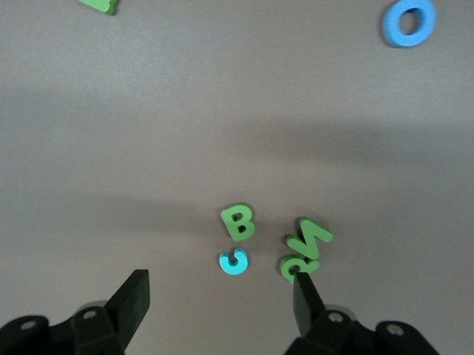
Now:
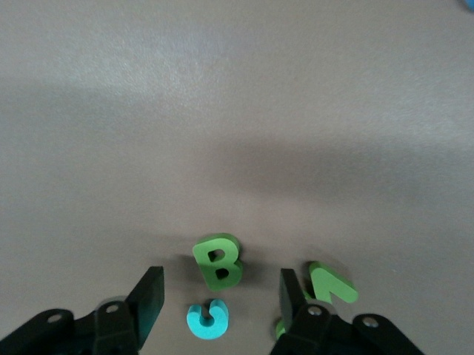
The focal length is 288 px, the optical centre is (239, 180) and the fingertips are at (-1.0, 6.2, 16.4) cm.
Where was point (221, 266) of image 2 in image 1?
[241, 224]
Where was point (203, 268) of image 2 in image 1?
[228, 225]
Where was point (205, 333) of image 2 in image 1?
[232, 271]
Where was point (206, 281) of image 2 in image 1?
[231, 234]
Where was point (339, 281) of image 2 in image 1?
[320, 228]
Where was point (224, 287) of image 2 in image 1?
[243, 237]
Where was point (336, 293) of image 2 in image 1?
[318, 236]
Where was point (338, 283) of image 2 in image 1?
[319, 229]
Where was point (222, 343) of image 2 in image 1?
[244, 277]
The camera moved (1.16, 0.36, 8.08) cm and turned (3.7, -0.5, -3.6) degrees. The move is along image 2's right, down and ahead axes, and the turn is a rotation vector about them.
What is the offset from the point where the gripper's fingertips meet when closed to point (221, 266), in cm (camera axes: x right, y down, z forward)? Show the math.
Same point in image 1: (241, 224)
Lens distortion: small
With the camera's turn undone = (241, 224) rotated by (-3.7, 0.5, 3.6) degrees = (240, 243)
Disparity in y = 243 - 266 = -23 px
Pixels from centre = 243 - 180 = 63 px
Depth = (focal length * move down - pixels from centre * move ahead) / disparity = (288 * 0.36 - 63 * 8.08) / (-23) = (103.68 - 509.04) / (-23) = -405.36 / (-23) = 17.6 cm
Right of the camera = (x - centre x) * depth / focal length = (221 - 239) * 17.6 / 288 = -1.1 cm
Down from the camera = (y - centre y) * depth / focal length = (266 - 180) * 17.6 / 288 = 5.3 cm
From the fingertips = (right, down, depth) - fingertips = (-1.1, 5.3, 17.6) - (-1.0, 6.2, 16.4) = (-0.1, -0.9, 1.2) cm
Would closing now pinch that exact spot? maybe
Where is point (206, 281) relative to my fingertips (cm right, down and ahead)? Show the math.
Same point in image 1: (231, 234)
Lens distortion: small
With the camera's turn undone = (231, 234) rotated by (-3.7, 0.5, 3.6) degrees = (229, 253)
Disparity in y = 253 - 281 = -28 px
Pixels from centre = 253 - 180 = 73 px
Depth = (focal length * move down - pixels from centre * move ahead) / disparity = (288 * 0.36 - 73 * 8.08) / (-28) = (103.68 - 589.84) / (-28) = -486.16 / (-28) = 17.4 cm
Right of the camera = (x - centre x) * depth / focal length = (206 - 239) * 17.4 / 288 = -2.0 cm
Down from the camera = (y - centre y) * depth / focal length = (281 - 180) * 17.4 / 288 = 6.1 cm
From the fingertips = (right, down, depth) - fingertips = (-2.0, 6.1, 17.4) - (-1.0, 6.2, 16.4) = (-1.0, -0.1, 1.0) cm
Would closing now pinch that exact spot? maybe
